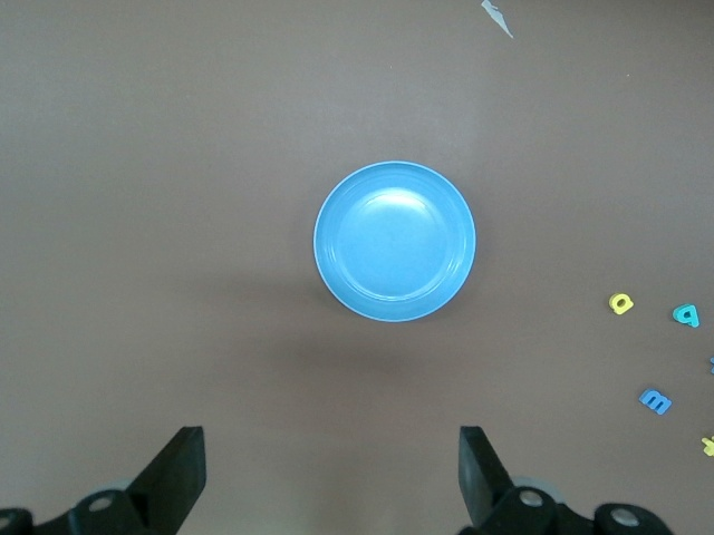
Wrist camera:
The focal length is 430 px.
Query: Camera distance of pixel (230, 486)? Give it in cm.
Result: 60.6 centimeters
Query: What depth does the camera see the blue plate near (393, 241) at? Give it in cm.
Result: 54.3 centimeters
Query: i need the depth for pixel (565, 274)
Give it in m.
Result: 0.557 meters
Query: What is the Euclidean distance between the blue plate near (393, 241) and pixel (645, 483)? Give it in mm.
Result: 500 millimeters
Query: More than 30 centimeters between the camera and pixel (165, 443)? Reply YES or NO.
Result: YES
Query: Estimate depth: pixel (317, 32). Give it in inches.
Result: 20.0 inches
